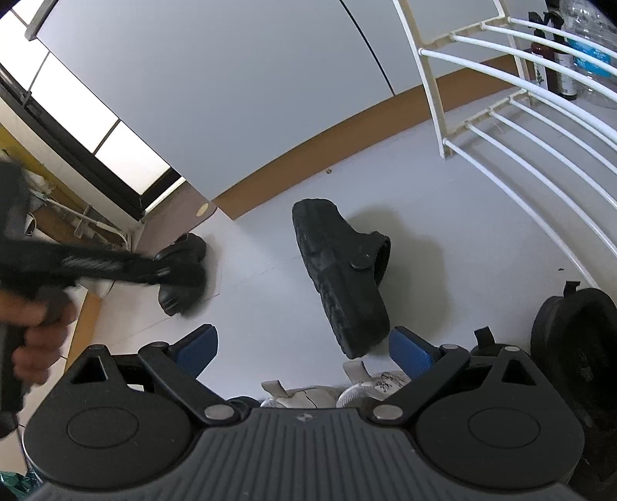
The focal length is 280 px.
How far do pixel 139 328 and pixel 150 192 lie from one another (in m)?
0.745

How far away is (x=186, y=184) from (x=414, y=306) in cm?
113.7

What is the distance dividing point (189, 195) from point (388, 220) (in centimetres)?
89.7

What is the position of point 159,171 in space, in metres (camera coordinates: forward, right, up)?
(1.150, -0.670, 0.414)

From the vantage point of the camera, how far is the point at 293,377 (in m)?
0.396

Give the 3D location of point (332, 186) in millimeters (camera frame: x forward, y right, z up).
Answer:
(591, 58, 158)

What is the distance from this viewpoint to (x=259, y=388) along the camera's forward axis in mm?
416

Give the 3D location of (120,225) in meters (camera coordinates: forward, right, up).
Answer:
(1.308, -1.004, 0.192)

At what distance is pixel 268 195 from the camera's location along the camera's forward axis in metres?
0.691

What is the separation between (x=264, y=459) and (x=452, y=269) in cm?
37.4

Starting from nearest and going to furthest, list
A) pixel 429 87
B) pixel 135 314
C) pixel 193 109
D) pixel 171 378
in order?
pixel 171 378, pixel 429 87, pixel 193 109, pixel 135 314

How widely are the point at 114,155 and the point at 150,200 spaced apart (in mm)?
297

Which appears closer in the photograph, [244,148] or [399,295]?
[399,295]

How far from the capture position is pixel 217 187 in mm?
638

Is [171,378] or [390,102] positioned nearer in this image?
[171,378]

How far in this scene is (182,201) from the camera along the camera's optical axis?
107.6 cm

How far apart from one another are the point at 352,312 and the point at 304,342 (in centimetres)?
14.2

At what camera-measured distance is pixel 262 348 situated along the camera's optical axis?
0.457m

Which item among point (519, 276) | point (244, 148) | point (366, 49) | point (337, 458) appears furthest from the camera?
point (244, 148)

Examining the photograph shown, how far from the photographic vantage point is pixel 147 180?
1.175 meters

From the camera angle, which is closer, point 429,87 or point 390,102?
point 429,87

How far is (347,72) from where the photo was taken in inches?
17.76

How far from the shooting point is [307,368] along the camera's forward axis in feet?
1.291
